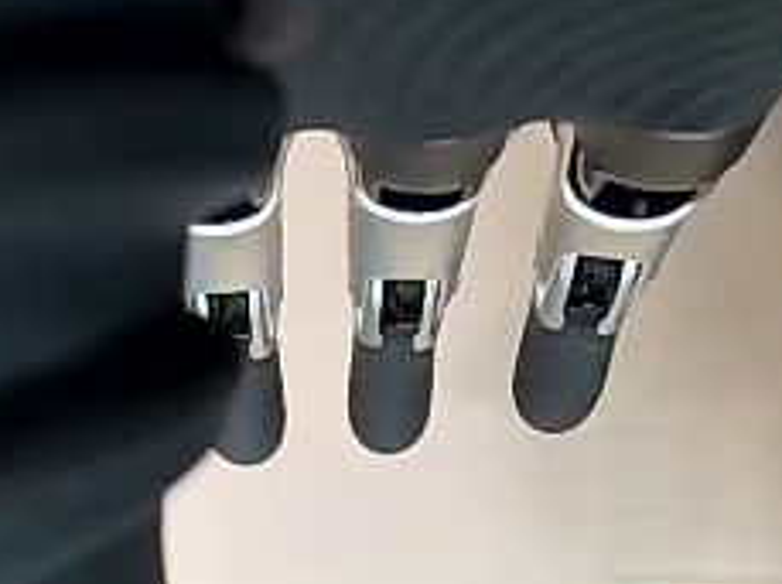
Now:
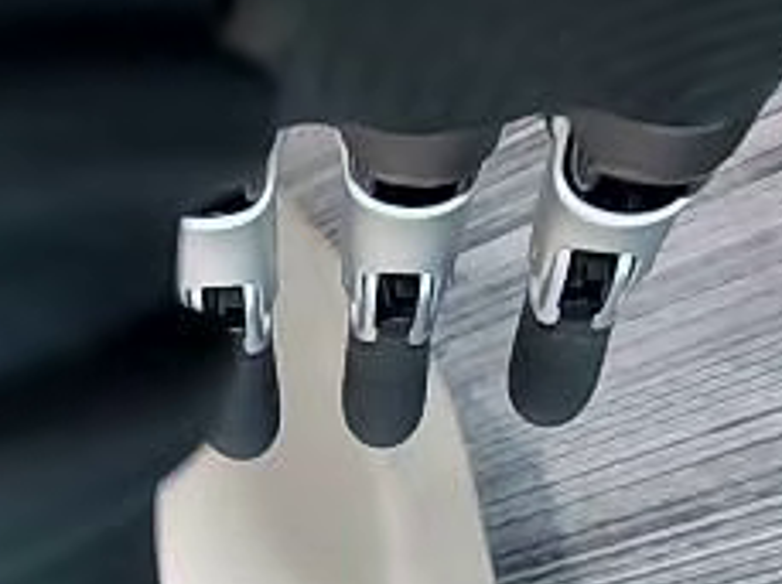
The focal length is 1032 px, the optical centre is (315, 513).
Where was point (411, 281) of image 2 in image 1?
on the gripper
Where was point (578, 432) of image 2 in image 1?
out of view
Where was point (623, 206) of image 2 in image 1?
on the gripper
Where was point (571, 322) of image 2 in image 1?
on the gripper
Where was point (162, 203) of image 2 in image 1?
on the gripper
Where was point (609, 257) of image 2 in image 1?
on the gripper
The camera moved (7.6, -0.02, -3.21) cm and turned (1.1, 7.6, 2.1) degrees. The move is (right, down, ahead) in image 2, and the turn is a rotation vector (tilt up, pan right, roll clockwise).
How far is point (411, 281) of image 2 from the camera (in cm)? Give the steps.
In image 1: it moves with the camera, so can't triangulate
Estimated depth ≈ 16.3 cm
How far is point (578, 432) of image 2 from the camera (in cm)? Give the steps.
In image 1: out of view, so can't triangulate
Estimated depth ≈ 63.4 cm
